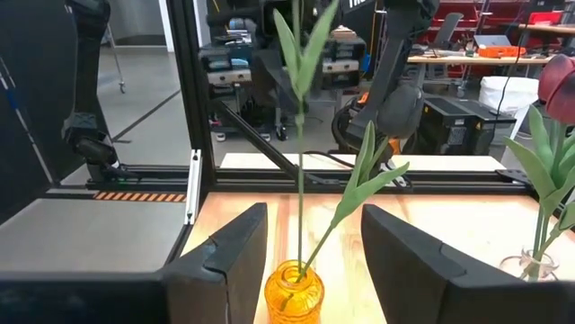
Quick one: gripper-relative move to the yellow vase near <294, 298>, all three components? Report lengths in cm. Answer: 0.5 cm left; 19.9 cm down; 15.4 cm forward
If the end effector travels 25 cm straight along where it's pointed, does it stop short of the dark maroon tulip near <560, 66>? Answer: No
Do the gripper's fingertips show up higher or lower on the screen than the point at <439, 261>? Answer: Higher
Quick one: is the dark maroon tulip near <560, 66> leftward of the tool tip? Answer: No
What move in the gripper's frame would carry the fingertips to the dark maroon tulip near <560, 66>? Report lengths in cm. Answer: 24.4 cm right; 4.6 cm up; 19.1 cm forward
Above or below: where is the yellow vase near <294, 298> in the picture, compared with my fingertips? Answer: Below
